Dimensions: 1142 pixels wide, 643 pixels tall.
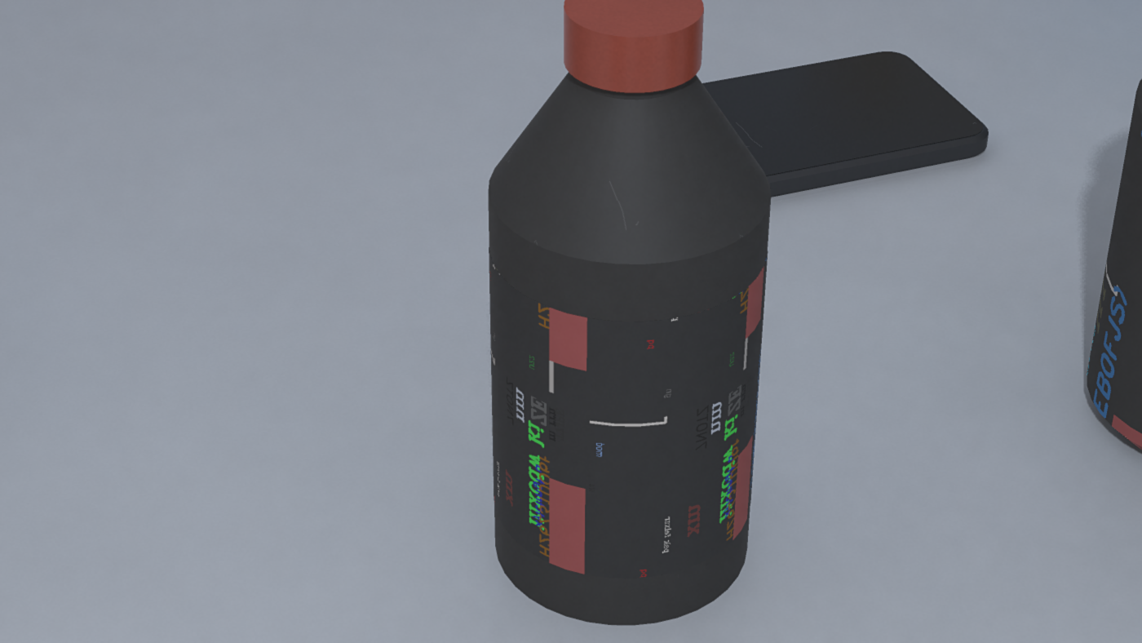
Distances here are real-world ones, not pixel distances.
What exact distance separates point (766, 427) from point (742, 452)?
76 millimetres

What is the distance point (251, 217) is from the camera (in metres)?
0.662

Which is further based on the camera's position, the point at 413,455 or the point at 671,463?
the point at 413,455

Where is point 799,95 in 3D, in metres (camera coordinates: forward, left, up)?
(0.713, -0.078, 0.076)

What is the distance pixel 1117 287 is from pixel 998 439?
0.053 m

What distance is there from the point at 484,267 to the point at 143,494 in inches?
5.47

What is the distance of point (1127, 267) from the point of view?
21.33 inches

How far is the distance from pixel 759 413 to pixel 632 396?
0.116m

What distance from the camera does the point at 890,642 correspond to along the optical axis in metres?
0.503

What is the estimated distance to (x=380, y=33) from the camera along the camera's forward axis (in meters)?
0.769

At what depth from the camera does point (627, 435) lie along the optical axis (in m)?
0.475

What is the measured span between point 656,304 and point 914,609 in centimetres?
11.4

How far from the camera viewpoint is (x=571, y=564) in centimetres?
49.9

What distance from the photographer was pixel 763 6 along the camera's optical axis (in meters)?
0.790

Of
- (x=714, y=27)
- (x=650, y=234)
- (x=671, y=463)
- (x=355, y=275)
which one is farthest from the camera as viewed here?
(x=714, y=27)

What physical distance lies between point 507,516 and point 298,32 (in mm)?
313

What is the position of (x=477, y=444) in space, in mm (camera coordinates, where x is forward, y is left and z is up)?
(566, 25, -33)

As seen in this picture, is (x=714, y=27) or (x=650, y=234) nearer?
(x=650, y=234)

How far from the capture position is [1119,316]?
0.550m

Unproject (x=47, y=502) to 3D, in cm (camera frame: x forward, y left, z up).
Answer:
(54.5, 13.5, -4.7)

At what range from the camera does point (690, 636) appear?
0.504 m

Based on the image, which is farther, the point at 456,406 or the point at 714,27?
the point at 714,27

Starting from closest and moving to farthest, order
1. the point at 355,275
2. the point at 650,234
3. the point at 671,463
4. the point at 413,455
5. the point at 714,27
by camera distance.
the point at 650,234, the point at 671,463, the point at 413,455, the point at 355,275, the point at 714,27
